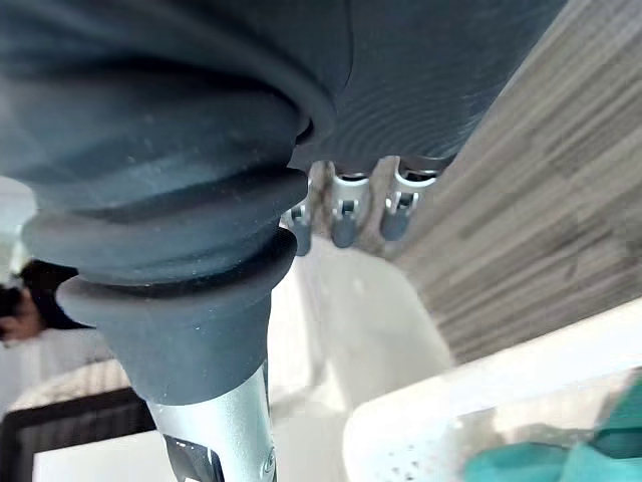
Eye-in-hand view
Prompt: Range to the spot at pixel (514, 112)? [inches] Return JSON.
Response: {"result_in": 22.9}

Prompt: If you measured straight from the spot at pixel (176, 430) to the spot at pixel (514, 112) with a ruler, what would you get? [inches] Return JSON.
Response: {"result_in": 28.7}

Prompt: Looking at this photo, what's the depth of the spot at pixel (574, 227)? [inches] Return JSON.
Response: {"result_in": 21.7}

